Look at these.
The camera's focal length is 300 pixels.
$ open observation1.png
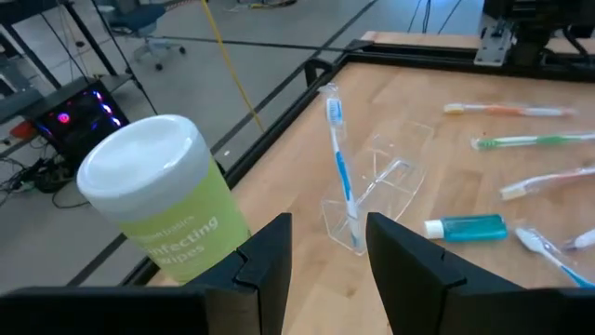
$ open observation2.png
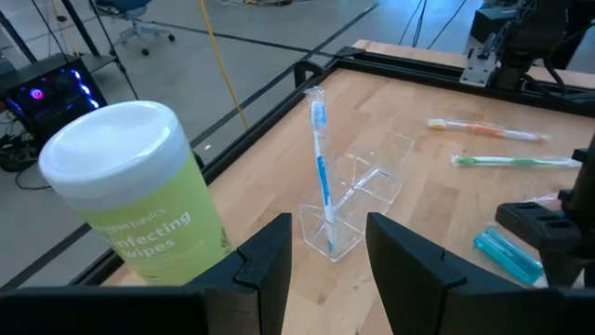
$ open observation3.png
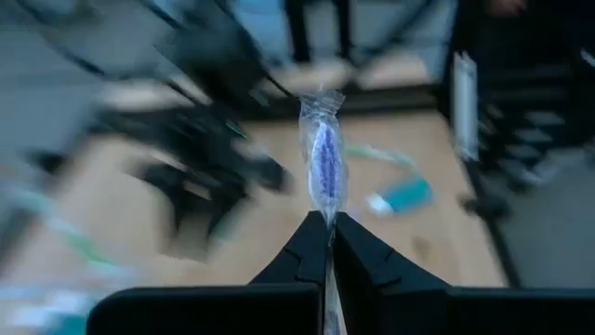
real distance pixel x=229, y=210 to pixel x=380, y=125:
0.34 m
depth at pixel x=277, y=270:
0.06 m
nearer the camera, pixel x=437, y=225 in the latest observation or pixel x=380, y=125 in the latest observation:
pixel x=437, y=225 in the latest observation
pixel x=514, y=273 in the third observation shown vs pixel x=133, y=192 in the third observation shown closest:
pixel x=514, y=273 in the third observation shown
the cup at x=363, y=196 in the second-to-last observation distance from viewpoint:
0.44 m
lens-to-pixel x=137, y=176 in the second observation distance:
0.22 m
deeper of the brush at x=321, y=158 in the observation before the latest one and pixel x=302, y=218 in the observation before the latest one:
pixel x=302, y=218 in the observation before the latest one
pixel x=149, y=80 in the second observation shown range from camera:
2.67 m
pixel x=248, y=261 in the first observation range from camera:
0.07 m
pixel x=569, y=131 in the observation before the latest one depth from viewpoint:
0.51 m
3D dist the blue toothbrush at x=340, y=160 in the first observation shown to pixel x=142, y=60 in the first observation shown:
3.82 m
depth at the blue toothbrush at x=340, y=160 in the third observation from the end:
0.36 m
